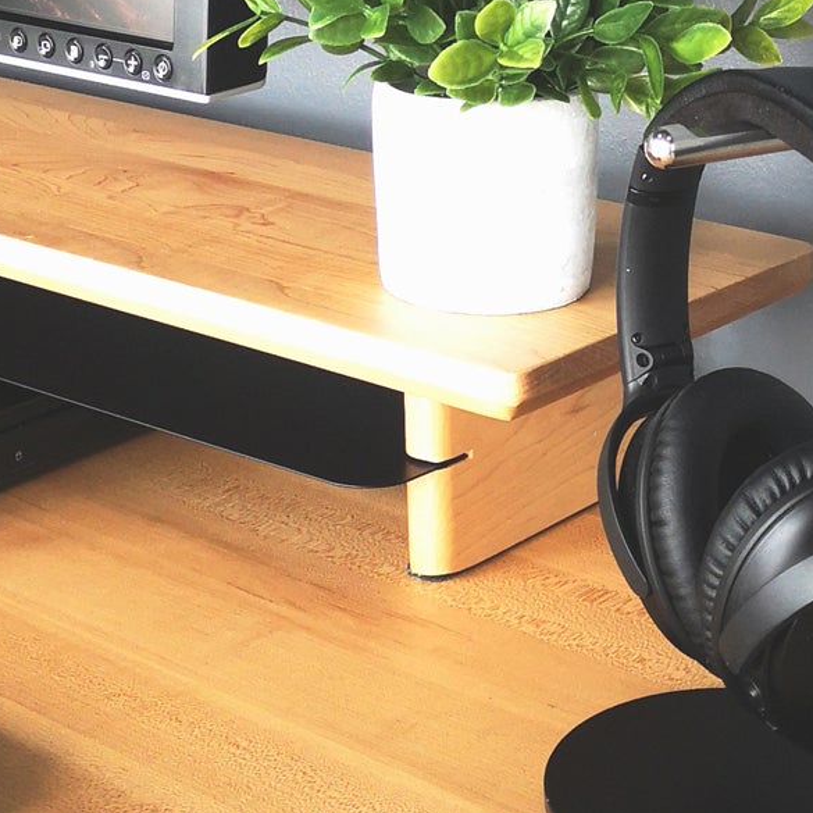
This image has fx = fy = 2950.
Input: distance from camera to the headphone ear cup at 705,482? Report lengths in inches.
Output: About 32.3 in.
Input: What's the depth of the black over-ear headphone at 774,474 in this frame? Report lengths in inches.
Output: Looks like 31.0 in.
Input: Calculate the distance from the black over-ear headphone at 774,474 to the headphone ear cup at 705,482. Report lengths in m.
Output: Straight line: 0.037 m.
